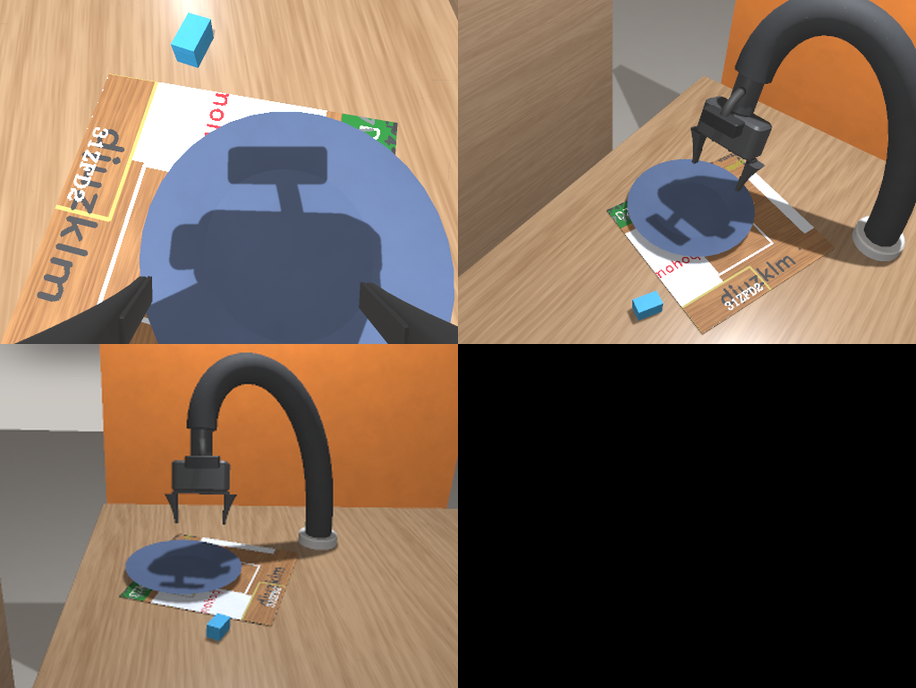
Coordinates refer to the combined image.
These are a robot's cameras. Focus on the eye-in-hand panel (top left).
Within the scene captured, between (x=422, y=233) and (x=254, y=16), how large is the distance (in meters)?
0.263

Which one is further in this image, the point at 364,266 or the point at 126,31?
the point at 126,31

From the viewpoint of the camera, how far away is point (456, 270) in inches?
7.88

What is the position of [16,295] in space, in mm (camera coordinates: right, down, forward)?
(-182, 106, 216)

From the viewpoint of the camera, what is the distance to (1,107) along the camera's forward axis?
268 millimetres

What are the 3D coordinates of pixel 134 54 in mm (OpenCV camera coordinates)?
(-103, -128, 275)

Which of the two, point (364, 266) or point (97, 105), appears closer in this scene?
point (364, 266)

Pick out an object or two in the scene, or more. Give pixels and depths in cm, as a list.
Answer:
- plate (289, 236): 20.9 cm
- block (193, 39): 24.5 cm

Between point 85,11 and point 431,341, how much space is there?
394 mm

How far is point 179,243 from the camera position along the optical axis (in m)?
0.206

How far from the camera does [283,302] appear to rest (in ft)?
0.643

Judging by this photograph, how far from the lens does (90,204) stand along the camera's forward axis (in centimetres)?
23.1

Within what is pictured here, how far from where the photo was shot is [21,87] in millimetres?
273

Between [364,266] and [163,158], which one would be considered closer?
[364,266]

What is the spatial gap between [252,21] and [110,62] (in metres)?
0.160

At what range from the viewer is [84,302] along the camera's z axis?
8.24 inches

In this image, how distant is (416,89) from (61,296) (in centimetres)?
37.0

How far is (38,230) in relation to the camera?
23.0 centimetres
